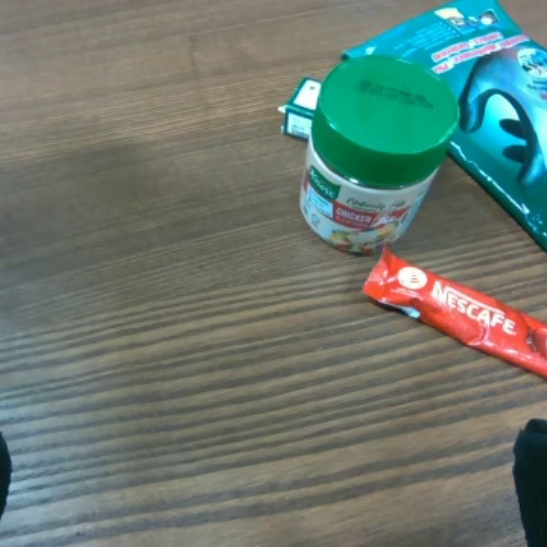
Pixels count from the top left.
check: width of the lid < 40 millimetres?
no
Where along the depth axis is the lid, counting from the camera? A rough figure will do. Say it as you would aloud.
two hundred twenty-three millimetres
